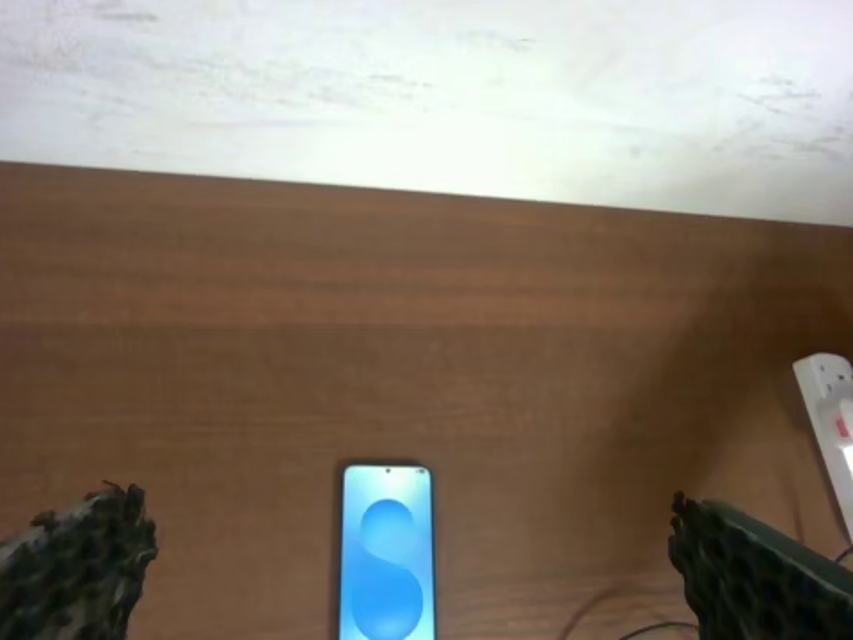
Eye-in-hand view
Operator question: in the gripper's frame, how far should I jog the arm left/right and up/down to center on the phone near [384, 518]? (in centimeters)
The alignment correction needed for the phone near [384, 518] in the gripper's own frame is 3.1 centimeters to the left and 27.3 centimeters down.
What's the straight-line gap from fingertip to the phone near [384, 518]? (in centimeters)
The fingertips are 38.8 centimeters from the phone near [384, 518].
